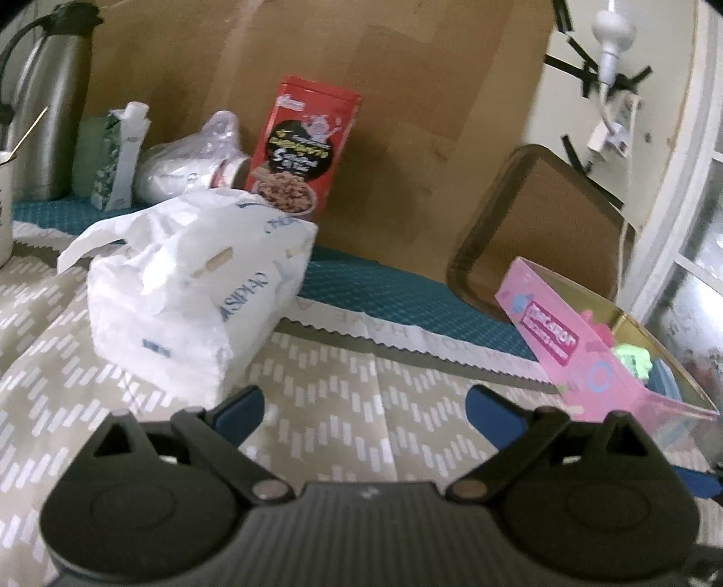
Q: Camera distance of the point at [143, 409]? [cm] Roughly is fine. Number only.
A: 13
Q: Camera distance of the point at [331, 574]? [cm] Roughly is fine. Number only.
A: 4
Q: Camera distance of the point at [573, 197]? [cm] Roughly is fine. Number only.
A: 46
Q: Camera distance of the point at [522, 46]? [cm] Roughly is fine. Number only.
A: 34
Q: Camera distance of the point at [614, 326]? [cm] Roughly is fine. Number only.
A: 51
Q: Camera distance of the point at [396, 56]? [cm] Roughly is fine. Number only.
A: 34
